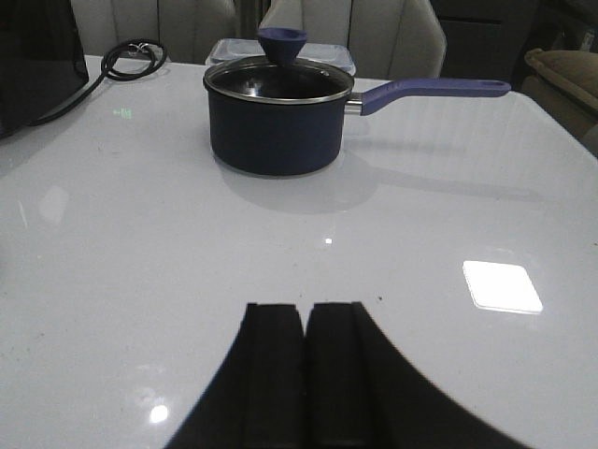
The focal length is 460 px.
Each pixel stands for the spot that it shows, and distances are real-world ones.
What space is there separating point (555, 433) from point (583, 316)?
12.3 cm

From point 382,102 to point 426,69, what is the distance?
712mm

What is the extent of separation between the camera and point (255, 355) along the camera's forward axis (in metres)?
0.094

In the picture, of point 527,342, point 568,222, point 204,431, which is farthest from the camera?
point 568,222

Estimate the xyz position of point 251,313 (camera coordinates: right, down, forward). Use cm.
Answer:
(-1.0, 2.4, 11.0)

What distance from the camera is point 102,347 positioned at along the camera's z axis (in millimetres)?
307

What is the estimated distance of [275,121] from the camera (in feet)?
1.563

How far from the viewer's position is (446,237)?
44.4 cm

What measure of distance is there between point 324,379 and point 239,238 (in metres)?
0.337

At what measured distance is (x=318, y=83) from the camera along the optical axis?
0.528 metres

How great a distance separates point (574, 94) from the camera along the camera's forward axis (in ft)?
4.298

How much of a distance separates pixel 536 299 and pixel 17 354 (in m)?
0.382

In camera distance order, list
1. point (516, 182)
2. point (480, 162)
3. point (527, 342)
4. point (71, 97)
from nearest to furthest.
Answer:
point (527, 342) < point (516, 182) < point (480, 162) < point (71, 97)

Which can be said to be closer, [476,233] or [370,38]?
[476,233]

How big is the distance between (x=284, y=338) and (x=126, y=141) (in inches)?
21.13

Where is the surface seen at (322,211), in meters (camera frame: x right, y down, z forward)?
(0.027, -0.002, 0.468)

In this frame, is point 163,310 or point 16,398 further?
point 163,310

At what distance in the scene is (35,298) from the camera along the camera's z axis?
0.340 m

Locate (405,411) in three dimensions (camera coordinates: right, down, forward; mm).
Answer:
(18, 32, 76)

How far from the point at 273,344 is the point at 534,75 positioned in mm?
1781

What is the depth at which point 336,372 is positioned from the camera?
0.091 m

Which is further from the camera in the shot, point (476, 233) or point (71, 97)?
point (71, 97)

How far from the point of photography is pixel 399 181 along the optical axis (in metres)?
0.534
